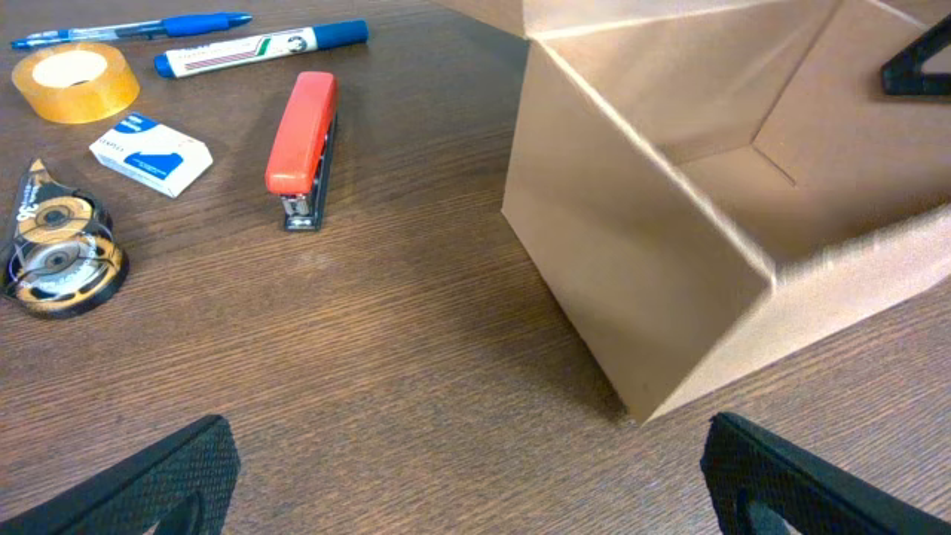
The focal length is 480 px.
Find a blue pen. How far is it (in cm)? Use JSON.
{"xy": [189, 24], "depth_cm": 32.9}
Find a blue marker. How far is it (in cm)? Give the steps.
Pixel: (186, 61)
Endpoints: (157, 67), (367, 29)
Span in pixels = sqrt((367 - 157)^2 + (67 - 29)^2) = 213 px
True span ≈ 13.7 cm
Depth = focal length * true span / span in pixels = 480 * 13.7 / 213 = 30.9 cm
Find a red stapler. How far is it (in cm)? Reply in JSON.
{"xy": [302, 153], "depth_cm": 22.5}
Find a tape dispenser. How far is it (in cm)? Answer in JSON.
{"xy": [64, 259], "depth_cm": 21.2}
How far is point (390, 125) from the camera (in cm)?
30.2
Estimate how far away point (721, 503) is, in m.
0.091
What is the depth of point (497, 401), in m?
0.208
